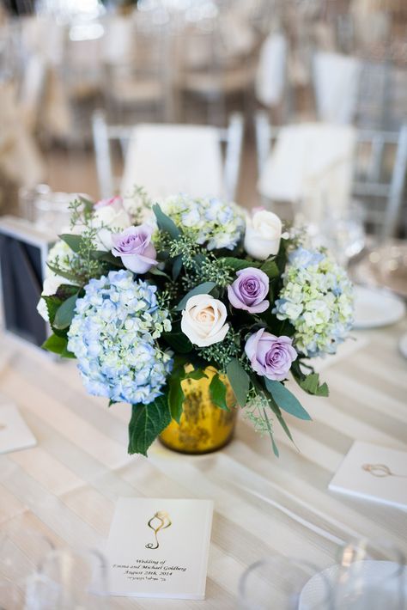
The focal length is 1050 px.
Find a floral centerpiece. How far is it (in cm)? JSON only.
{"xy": [193, 308], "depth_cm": 119.6}
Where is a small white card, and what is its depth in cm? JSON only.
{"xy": [160, 548], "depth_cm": 121.7}
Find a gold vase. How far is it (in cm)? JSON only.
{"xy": [201, 419], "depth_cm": 135.4}
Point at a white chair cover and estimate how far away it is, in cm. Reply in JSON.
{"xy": [174, 161], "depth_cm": 255.4}
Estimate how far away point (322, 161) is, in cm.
258.9
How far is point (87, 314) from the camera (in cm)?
121.5
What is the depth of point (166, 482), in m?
1.331
